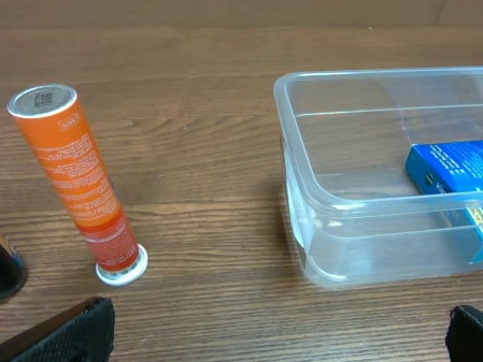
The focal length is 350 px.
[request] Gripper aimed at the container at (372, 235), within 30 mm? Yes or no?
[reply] No
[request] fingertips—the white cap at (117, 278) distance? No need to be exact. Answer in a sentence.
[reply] The straight-line distance between the gripper tips and the white cap at (117, 278) is 177 mm.
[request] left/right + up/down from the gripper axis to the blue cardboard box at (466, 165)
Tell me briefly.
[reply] You'd move 154 mm right and 33 mm down.
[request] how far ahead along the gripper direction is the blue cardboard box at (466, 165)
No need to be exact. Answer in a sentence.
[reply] In the pointing direction, the distance still to close between the jaws and the blue cardboard box at (466, 165) is 199 mm.
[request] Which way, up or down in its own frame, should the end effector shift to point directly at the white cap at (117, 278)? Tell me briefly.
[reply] Move the gripper down.
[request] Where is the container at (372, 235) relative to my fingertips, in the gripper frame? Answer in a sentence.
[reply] Move the gripper 53 mm right, 36 mm down and 98 mm forward.
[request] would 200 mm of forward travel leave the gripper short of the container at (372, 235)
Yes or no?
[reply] No
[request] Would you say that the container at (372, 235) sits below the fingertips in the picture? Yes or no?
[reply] No.
